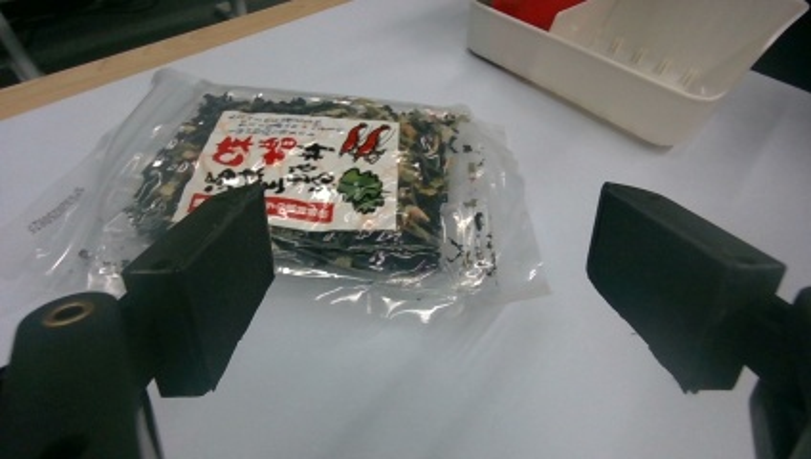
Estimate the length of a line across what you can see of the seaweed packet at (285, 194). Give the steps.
Actual span ≈ 27.8 cm
Opposite edges: (67, 175), (526, 215)
Apparent span = √((526 − 67)² + (215 − 175)²) = 461 px
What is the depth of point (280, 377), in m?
0.19
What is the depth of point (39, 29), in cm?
154.3
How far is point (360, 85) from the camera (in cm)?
35.0
